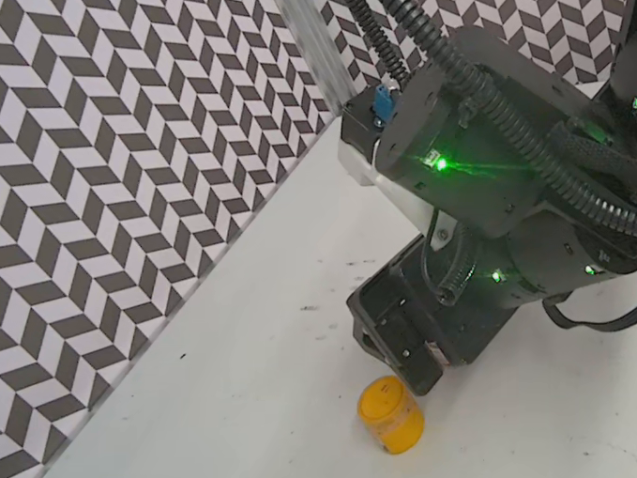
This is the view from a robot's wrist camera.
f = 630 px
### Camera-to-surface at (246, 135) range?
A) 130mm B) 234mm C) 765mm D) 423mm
C)

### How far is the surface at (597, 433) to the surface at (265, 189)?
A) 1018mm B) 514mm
B)

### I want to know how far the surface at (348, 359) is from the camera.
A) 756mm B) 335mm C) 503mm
C)

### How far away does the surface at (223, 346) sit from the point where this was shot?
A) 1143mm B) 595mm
B)

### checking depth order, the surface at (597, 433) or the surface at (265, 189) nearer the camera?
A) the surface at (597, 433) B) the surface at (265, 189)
A)

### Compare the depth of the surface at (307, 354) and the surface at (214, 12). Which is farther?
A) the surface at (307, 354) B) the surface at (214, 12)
B)

